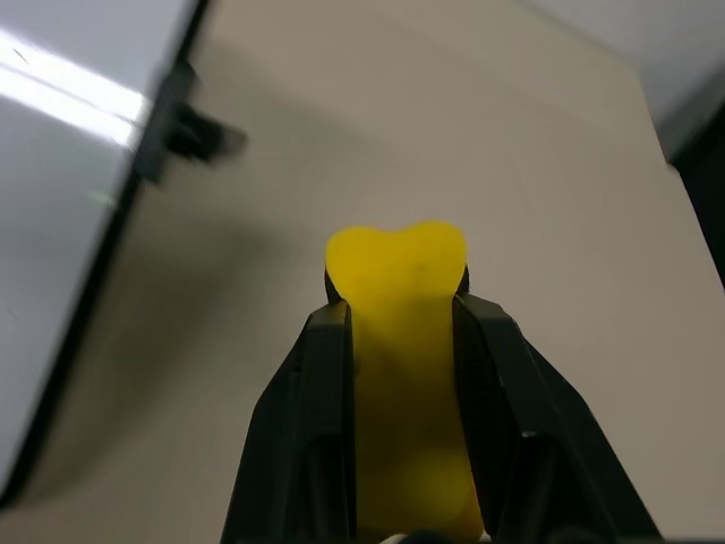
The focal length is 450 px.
- Quick one: depth of the spot at pixel (259,447)?
- Looks like 6.2 centimeters.
- Please report the distance between the lens and the spot at pixel (348,384).
- Maybe 7.3 centimeters.
- What distance separates the spot at pixel (551,487) from the camera?
- 6.1 centimeters from the camera.
- Is the spot at pixel (440,414) farther from the camera than the spot at pixel (333,422), or is it the other way around?
- The spot at pixel (440,414) is the farther one.
